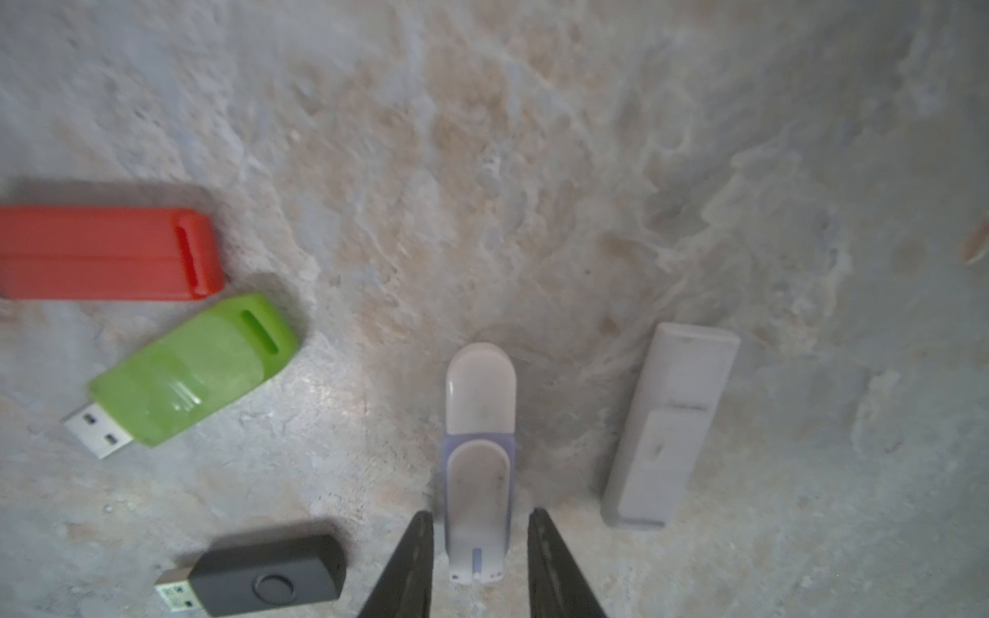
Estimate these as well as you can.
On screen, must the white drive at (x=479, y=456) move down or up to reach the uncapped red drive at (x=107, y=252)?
up
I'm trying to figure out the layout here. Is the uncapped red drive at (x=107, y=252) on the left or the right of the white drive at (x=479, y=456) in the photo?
left
